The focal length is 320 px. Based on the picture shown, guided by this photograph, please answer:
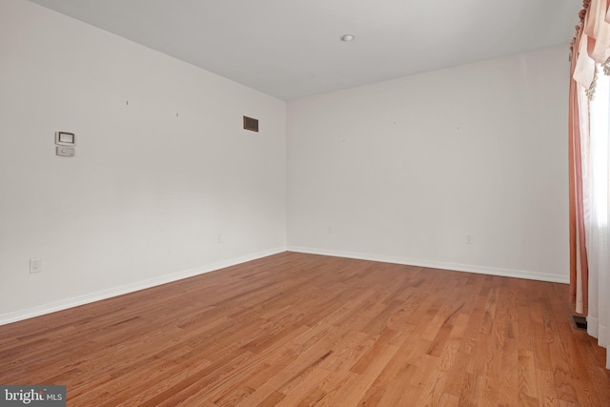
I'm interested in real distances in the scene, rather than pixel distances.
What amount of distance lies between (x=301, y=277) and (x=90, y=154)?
102 inches

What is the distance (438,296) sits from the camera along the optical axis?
3.15 metres

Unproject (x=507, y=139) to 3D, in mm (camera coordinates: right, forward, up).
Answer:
(2468, 3879, 778)

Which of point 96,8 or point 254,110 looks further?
point 254,110

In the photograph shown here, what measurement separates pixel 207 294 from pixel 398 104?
362 centimetres

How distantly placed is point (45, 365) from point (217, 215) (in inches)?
104

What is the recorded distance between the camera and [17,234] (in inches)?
104

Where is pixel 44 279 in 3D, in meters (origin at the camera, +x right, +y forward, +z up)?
(-2.28, 2.79, -0.67)

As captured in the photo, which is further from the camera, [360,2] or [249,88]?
[249,88]

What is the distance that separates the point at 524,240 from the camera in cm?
380

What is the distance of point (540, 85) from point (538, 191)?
4.03 feet

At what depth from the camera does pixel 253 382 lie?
1.73 m

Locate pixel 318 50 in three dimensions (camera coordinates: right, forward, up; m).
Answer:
(0.16, 3.66, 1.76)

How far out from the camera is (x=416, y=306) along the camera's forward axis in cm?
289

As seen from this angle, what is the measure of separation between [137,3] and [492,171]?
4.19 m

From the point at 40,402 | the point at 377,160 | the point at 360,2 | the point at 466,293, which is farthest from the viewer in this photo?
the point at 377,160

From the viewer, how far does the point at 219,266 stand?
440cm

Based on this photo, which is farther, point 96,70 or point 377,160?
point 377,160

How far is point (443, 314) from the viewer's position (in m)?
2.70

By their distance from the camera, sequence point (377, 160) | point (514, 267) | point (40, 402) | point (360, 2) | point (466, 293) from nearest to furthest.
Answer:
point (40, 402), point (360, 2), point (466, 293), point (514, 267), point (377, 160)

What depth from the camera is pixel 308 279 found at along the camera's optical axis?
3.81m

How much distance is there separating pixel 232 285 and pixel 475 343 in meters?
2.44

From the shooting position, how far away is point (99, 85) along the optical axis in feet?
10.4
